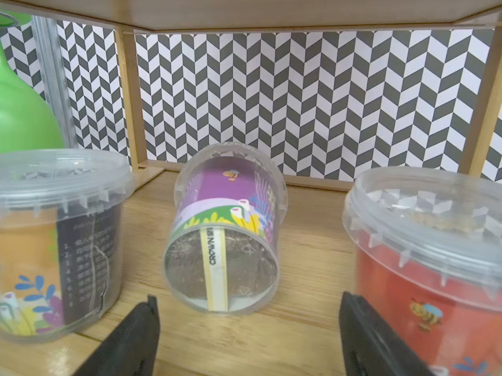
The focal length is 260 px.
In the robot's wrist image, does the tool tip move up or down to aim at the purple-labelled seed container at [210, 207]? -> Up
Distance the end effector must still advance to come level with the purple-labelled seed container at [210, 207]? Write numbers in words. -> Three centimetres
Measure the sideways offset of the purple-labelled seed container at [210, 207] from the jaws. Write numbers in words. -> Left: one centimetre
